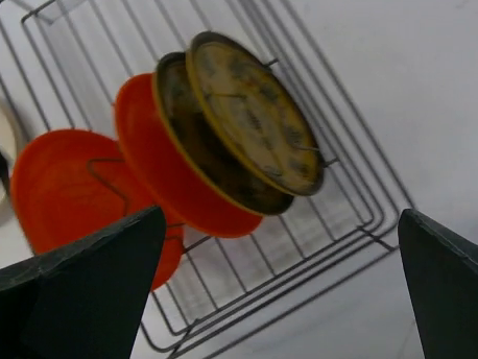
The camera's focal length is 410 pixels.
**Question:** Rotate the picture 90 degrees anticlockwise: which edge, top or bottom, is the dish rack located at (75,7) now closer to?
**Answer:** bottom

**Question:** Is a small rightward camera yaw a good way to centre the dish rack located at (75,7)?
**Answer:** no

